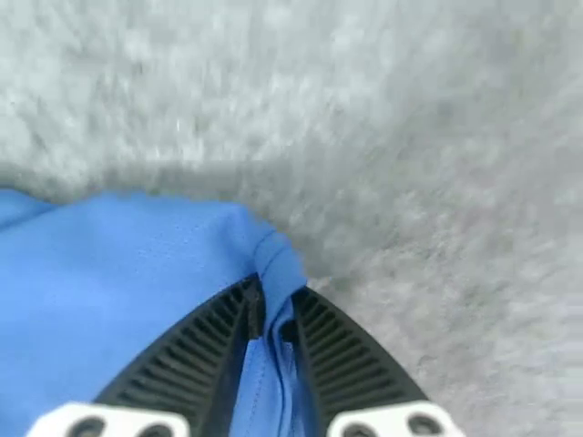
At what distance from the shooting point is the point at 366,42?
137 millimetres

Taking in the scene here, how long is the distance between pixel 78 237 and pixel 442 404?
0.153m

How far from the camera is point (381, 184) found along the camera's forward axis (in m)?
0.148

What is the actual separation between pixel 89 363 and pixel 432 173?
5.41 inches

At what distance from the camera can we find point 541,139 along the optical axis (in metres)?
0.149

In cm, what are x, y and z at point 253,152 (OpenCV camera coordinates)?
(-1.6, -2.3, 14.3)

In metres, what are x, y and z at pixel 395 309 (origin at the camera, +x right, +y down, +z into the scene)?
(0.037, 0.035, 0.160)

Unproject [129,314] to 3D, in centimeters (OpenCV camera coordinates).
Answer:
(-5.7, 3.2, 13.8)

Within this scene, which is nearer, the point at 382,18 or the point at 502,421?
the point at 382,18

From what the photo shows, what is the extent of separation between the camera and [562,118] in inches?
5.80

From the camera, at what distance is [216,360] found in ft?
0.302

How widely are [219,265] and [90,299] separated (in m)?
0.045

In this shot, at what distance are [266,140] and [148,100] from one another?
0.135 feet

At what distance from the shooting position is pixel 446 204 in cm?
15.2

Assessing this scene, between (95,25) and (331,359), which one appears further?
(95,25)

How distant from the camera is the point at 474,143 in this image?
0.483ft

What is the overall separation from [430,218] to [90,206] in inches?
4.52

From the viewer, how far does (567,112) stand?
0.147 metres

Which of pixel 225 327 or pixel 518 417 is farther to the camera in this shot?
pixel 518 417

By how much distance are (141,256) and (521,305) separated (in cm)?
14.4

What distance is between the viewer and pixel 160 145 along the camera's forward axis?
14.1cm

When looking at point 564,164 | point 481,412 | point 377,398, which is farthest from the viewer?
point 481,412

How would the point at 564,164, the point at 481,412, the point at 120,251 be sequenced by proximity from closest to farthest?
1. the point at 120,251
2. the point at 564,164
3. the point at 481,412
